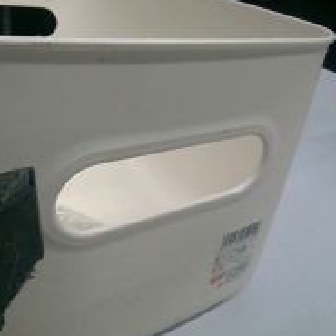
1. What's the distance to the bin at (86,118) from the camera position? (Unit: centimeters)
11.4 centimeters.
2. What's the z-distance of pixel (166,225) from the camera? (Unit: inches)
6.1 inches.
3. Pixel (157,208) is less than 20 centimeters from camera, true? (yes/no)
No.
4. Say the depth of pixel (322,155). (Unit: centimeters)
41.0 centimeters.
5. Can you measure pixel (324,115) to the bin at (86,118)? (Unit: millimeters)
475 millimeters.
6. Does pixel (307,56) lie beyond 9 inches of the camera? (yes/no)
No.
